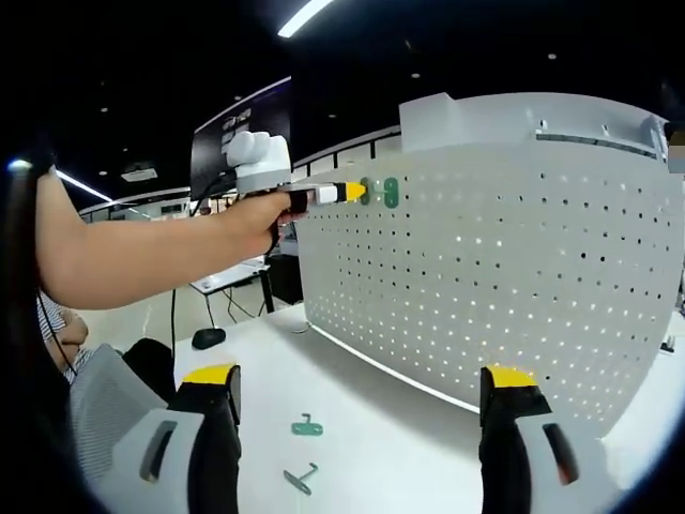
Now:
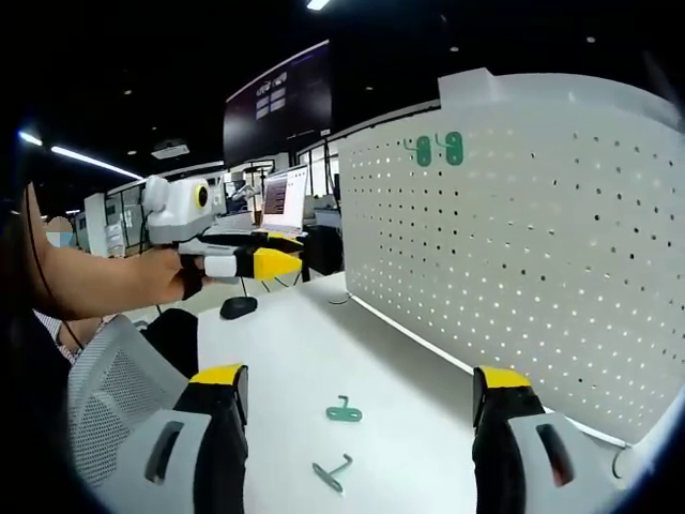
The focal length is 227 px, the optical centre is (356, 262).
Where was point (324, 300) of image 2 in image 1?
[287, 330]
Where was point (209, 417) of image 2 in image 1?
[202, 416]
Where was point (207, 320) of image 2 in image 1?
[180, 350]
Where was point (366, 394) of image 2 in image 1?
[328, 412]
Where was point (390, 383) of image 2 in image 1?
[349, 402]
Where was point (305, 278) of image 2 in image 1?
[269, 309]
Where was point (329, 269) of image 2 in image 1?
[291, 298]
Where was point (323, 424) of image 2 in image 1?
[289, 437]
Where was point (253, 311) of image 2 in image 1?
[222, 341]
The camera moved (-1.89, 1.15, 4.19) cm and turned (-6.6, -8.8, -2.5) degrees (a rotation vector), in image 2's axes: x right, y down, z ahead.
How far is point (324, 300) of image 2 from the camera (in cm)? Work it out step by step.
In image 1: (287, 330)
Lens distortion: small
Without the rotation = (287, 330) rotated by (6.6, 8.8, 2.5) degrees = (323, 298)
Shift in y = 298 − 300 = -2 px, too small to triangulate
Depth ≈ 55.2 cm
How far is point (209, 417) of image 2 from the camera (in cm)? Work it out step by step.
In image 1: (202, 416)
Lens distortion: too large to triangulate
Depth ≈ 5.4 cm
